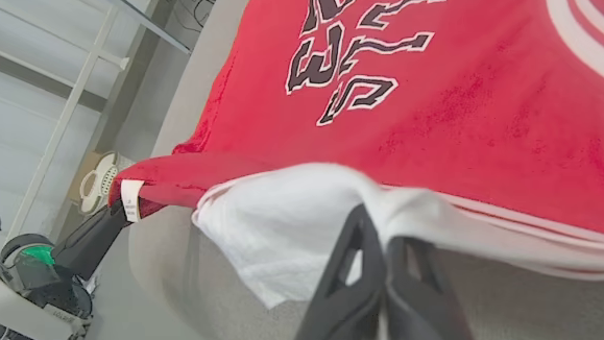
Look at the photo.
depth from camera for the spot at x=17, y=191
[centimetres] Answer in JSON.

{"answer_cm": 193.1}

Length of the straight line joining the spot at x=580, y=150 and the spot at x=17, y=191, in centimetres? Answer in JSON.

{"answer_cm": 206.8}

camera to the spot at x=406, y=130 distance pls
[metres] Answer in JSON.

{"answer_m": 0.230}

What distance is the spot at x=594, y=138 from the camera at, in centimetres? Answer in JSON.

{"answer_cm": 15.7}

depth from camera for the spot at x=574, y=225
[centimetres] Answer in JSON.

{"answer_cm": 14.8}

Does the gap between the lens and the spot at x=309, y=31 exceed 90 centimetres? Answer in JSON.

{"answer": false}

